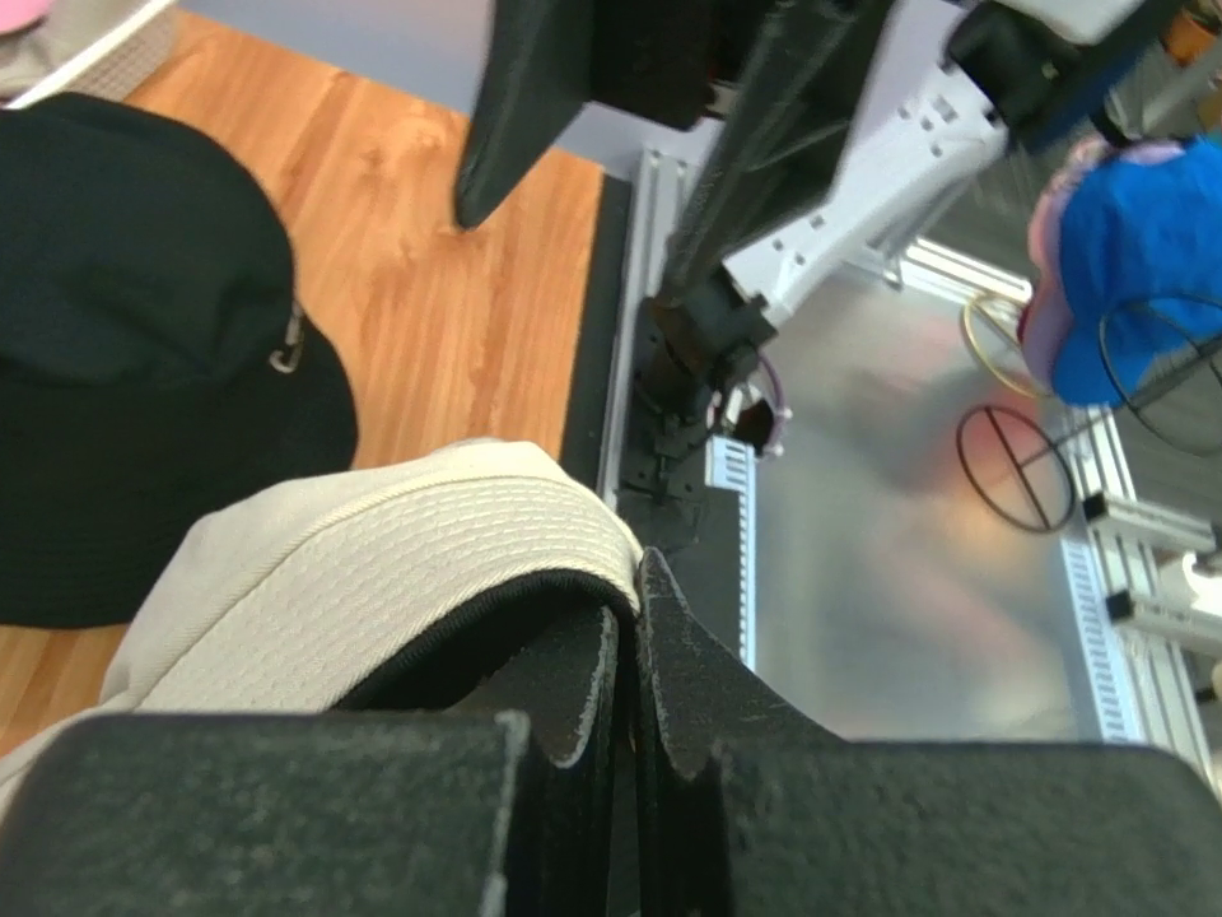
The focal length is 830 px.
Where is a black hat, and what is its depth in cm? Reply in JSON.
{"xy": [77, 373], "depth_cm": 30.4}
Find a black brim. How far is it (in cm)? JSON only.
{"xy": [37, 568], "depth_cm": 36.3}
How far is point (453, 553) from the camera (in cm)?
12.5
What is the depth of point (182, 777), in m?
0.032
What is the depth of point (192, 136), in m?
0.367
